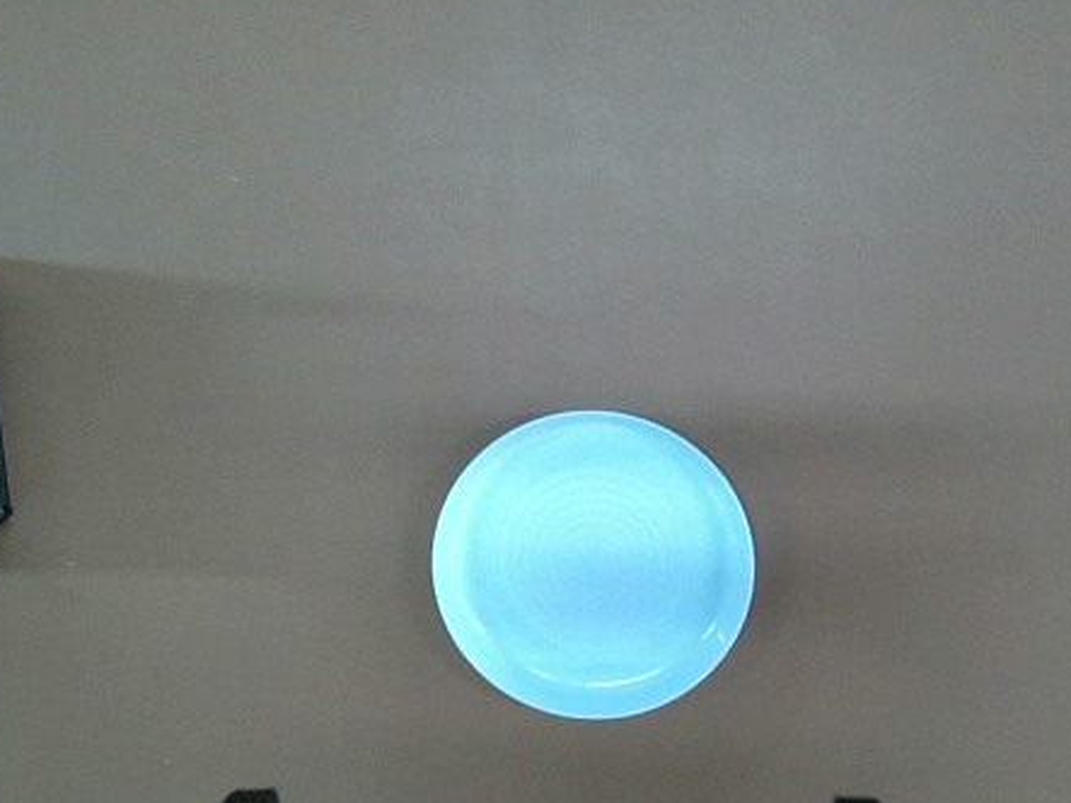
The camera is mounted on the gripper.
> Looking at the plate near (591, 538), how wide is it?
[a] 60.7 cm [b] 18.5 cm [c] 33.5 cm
b
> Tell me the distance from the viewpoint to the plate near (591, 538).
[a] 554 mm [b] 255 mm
a
